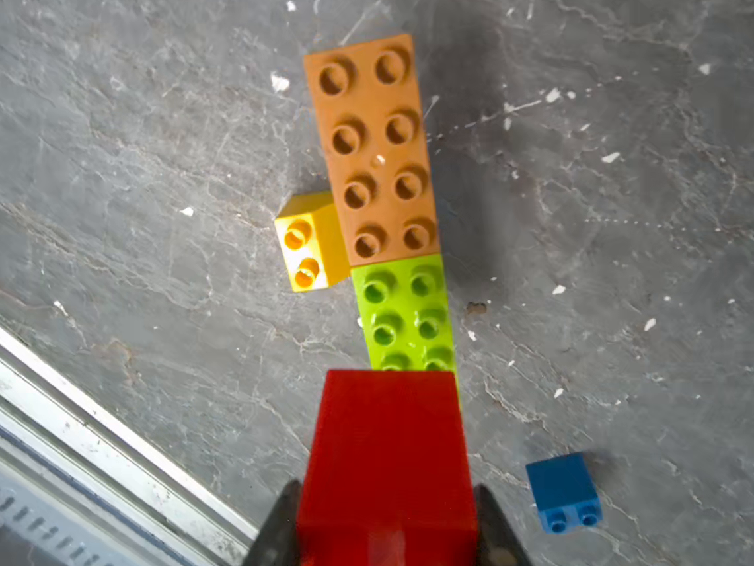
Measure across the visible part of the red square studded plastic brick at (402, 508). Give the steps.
Physical size ≈ 3.2 cm
Edges: (298, 508), (476, 508)
Size in the image = 476 − 298 = 178 px
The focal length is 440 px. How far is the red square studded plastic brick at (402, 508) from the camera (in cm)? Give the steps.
Depth = focal length × physical size / size in the image = 440 × 3.2 / 178 = 7.9 cm
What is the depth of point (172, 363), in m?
0.242
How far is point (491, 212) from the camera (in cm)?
20.3
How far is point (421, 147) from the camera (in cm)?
13.6
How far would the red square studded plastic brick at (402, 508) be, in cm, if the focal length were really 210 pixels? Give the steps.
Depth = focal length × physical size / size in the image = 210 × 3.2 / 178 = 3.8 cm
